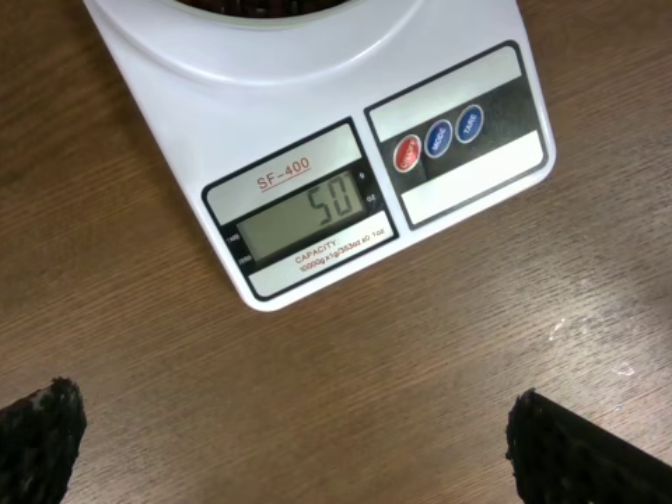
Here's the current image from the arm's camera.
At what distance from the camera does the spot at (46, 443) appear?
[1] 4.2 centimeters
[2] 2.1 centimeters
[3] 1.1 centimeters
[4] 8.3 centimeters
4
Give me the depth of the spot at (591, 249).
[1] 7.0 centimeters
[2] 12.7 centimeters
[3] 23.3 centimeters
3
Find the depth of the spot at (639, 457).
[1] 7.1 centimeters
[2] 12.6 centimeters
[3] 4.0 centimeters
1
How far does the spot at (378, 20) lie from the point of view of this shot?
[1] 28.9 centimeters
[2] 16.9 centimeters
[3] 49.4 centimeters
[4] 84.3 centimeters
2
Depth estimate for the spot at (454, 105), please.
[1] 2.8 centimeters
[2] 10.0 centimeters
[3] 18.9 centimeters
[4] 5.3 centimeters
3
